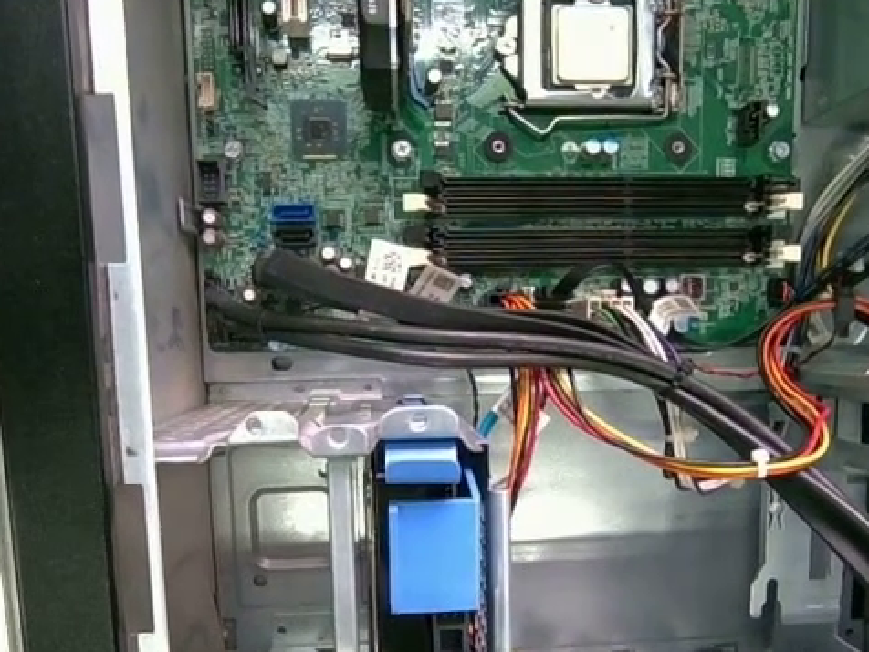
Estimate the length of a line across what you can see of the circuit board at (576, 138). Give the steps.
Actual size: about 24.5 cm
Edge pixels: (196, 138), (793, 138)
Size in the image = 793 - 196 = 597 px
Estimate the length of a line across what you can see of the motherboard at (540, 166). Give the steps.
Actual size: about 24.3 cm
Edge pixels: (198, 166), (791, 166)
Size in the image = 791 - 198 = 593 px
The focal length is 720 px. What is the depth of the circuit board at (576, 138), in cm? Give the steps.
Distance from the camera = focal length * actual size / size in the image = 720 * 24.5 / 597 = 29.5 cm
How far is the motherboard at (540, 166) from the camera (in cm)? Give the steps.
Distance from the camera = focal length * actual size / size in the image = 720 * 24.3 / 593 = 29.5 cm
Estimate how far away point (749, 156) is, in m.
0.300
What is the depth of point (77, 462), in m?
0.141
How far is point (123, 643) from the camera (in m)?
0.148
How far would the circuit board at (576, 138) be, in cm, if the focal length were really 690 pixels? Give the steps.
Distance from the camera = focal length * actual size / size in the image = 690 * 24.5 / 597 = 28.3 cm
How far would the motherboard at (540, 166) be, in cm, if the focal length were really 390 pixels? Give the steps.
Distance from the camera = focal length * actual size / size in the image = 390 * 24.3 / 593 = 16.0 cm
